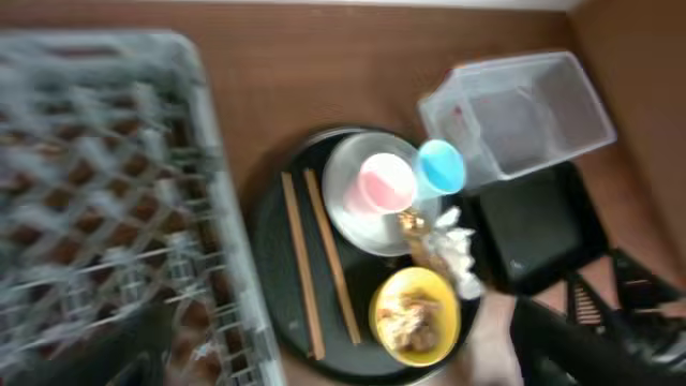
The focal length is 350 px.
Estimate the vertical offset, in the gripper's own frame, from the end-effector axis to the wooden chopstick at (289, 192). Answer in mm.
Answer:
134 down
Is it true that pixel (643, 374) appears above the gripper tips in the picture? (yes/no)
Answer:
no
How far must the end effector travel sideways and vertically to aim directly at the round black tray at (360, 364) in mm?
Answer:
22 to the right and 321 down
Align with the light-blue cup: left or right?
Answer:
right
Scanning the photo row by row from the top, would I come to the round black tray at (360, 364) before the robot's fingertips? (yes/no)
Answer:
no
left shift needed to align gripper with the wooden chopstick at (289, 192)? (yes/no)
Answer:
yes
